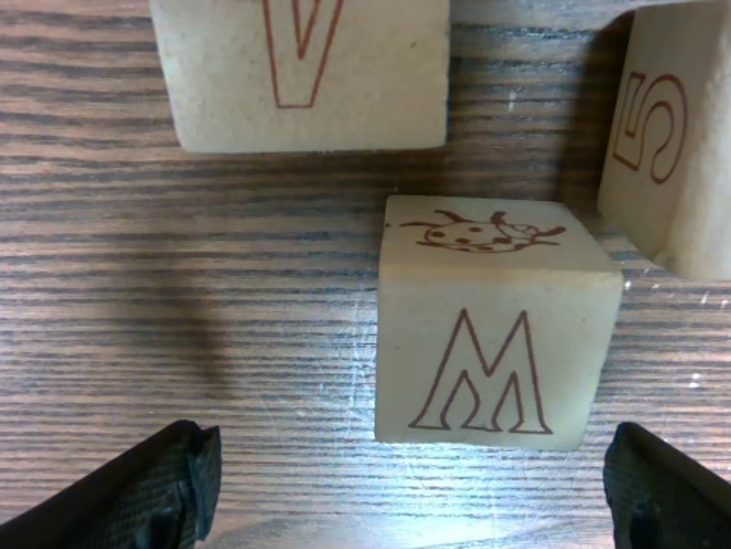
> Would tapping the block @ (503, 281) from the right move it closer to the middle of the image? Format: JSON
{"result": "yes"}
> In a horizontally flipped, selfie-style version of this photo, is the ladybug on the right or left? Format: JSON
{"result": "left"}
